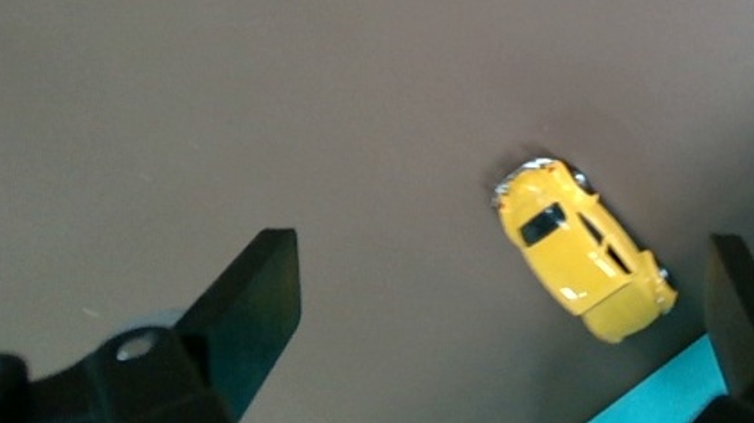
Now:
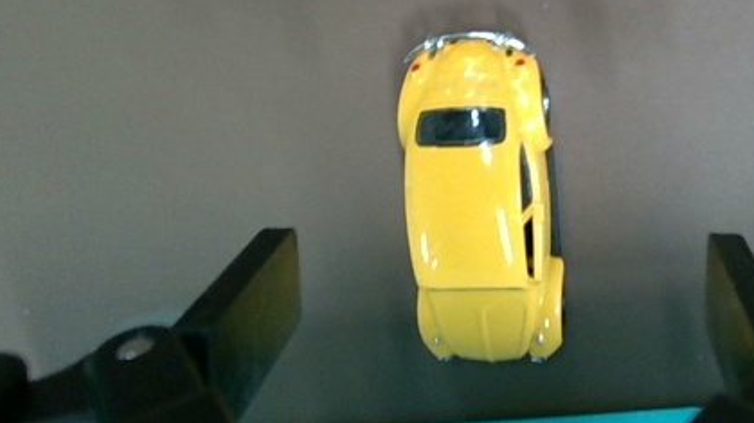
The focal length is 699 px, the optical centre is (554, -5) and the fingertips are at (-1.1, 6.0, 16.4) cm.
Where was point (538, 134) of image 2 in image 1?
[584, 199]
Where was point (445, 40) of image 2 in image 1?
[507, 181]
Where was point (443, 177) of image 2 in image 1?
[551, 253]
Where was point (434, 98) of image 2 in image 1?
[521, 216]
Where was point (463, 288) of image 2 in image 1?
[599, 301]
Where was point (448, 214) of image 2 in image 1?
[567, 270]
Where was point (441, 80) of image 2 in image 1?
[518, 204]
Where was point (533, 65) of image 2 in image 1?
[559, 165]
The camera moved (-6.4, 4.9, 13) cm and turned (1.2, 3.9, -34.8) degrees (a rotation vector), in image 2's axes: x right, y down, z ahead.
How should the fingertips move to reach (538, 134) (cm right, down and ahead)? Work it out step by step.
In image 1: (584, 199)
Lens distortion: small
With the camera's turn undone = (584, 199) rotated by (-1.2, -3.9, 34.8) degrees = (412, 182)
Shift in x = 412 - 538 = -126 px
Pixels from centre = 412 - 554 = -142 px
Depth = (focal length * move right - pixels from centre * move ahead) / shift = (699 * (-6.4) - (-142) * 13) / (-126) = (-4473.6 - (-1846)) / (-126) = -2627.6 / (-126) = 20.9 cm
Right of the camera = (x - centre x) * depth / focal length = (538 - 554) * 20.9 / 699 = -0.5 cm
Down from the camera = (y - centre y) * depth / focal length = (134 - (-5)) * 20.9 / 699 = 4.2 cm
From the fingertips = (right, down, depth) - fingertips = (-0.5, 4.2, 20.9) - (-1.1, 6.0, 16.4) = (0.6, -1.8, 4.5) cm
Would the fingertips close on that exact spot? no
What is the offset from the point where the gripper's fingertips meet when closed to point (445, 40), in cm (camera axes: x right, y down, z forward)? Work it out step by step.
In image 1: (507, 181)
Lens distortion: small
With the camera's turn undone = (507, 181) rotated by (-1.2, -3.9, 34.8) degrees = (357, 123)
Shift in x = 357 - 445 = -88 px
Pixels from centre = 357 - 554 = -197 px
Depth = (focal length * move right - pixels from centre * move ahead) / shift = (699 * (-6.4) - (-197) * 13) / (-88) = (-4473.6 - (-2561)) / (-88) = -1912.6 / (-88) = 21.7 cm
Right of the camera = (x - centre x) * depth / focal length = (445 - 554) * 21.7 / 699 = -3.4 cm
Down from the camera = (y - centre y) * depth / focal length = (40 - (-5)) * 21.7 / 699 = 1.4 cm
From the fingertips = (right, down, depth) - fingertips = (-3.4, 1.4, 21.7) - (-1.1, 6.0, 16.4) = (-2.3, -4.6, 5.3) cm
Would the fingertips close on that exact spot? no
